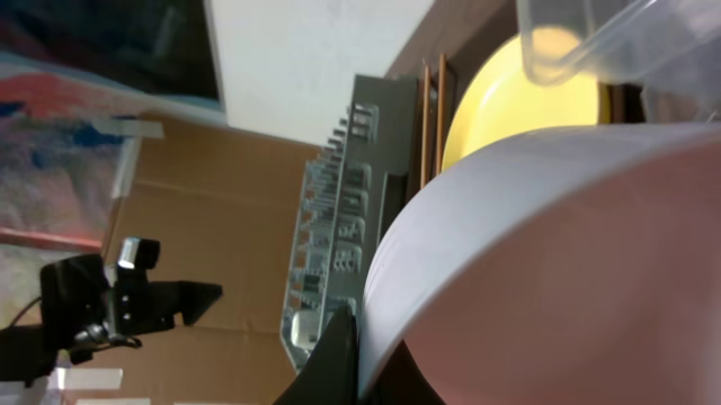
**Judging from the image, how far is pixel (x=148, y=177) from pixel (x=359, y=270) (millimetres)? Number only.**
837

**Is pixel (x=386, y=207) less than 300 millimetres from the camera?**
nope

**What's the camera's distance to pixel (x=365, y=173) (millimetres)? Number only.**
530

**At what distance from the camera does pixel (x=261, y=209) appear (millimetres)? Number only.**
1127

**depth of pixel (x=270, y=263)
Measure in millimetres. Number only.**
1103

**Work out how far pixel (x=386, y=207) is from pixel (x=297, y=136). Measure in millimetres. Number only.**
731

